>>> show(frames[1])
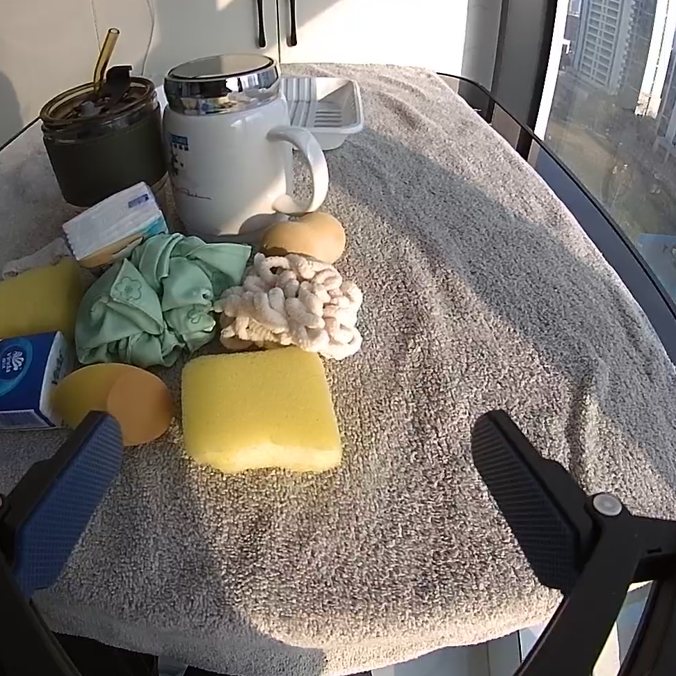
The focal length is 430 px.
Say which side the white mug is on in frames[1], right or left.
left

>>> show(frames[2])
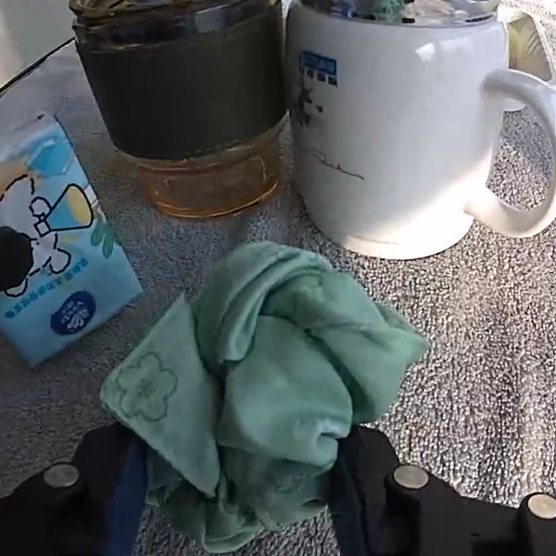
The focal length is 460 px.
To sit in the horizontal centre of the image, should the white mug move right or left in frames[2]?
left

